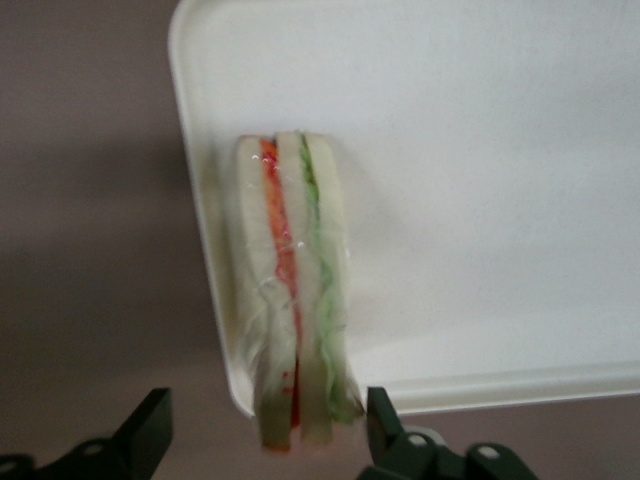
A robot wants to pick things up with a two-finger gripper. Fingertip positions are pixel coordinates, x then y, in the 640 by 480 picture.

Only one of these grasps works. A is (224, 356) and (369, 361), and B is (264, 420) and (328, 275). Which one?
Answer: A

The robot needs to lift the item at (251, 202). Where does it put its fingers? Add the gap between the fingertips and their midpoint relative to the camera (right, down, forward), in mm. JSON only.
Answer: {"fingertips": [[206, 368], [384, 338]], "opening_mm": 80, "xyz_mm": [-12, 48, 170]}

